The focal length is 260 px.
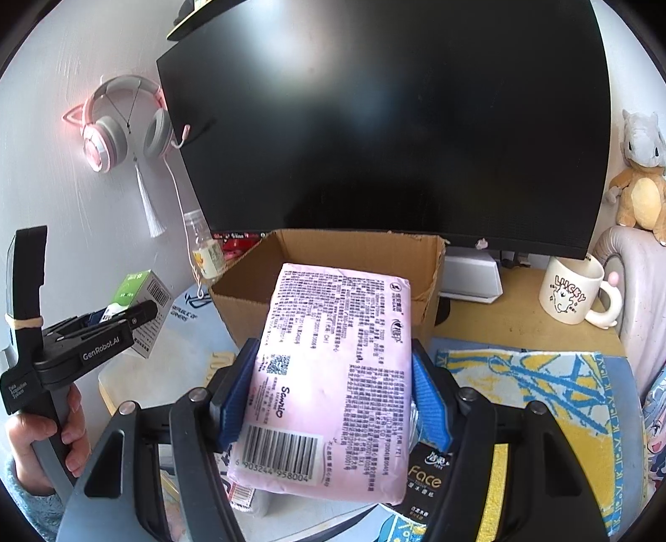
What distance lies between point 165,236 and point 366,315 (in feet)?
1.674

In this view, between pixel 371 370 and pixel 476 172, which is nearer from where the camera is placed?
pixel 371 370

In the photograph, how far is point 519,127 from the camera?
18.6 centimetres

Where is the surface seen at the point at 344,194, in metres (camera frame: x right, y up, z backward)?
(0.014, 0.095, -0.312)

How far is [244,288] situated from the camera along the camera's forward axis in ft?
1.049

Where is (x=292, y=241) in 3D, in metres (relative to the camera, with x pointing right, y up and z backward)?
(-0.059, 0.043, -0.369)

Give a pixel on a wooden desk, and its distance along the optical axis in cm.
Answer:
(522,308), 30.5 cm

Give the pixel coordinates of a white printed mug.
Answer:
[570, 291]

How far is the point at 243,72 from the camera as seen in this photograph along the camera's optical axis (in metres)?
0.239

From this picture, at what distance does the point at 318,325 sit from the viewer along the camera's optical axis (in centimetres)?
10.8

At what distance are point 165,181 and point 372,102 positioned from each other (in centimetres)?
43.6

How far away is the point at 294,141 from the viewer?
0.287 meters

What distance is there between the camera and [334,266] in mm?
364

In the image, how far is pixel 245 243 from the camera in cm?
57.5

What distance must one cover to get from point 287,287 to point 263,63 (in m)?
0.282

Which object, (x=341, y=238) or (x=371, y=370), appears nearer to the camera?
(x=371, y=370)

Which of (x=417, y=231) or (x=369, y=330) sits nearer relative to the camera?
(x=369, y=330)

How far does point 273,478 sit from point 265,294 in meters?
0.302

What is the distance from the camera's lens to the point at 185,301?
442 mm
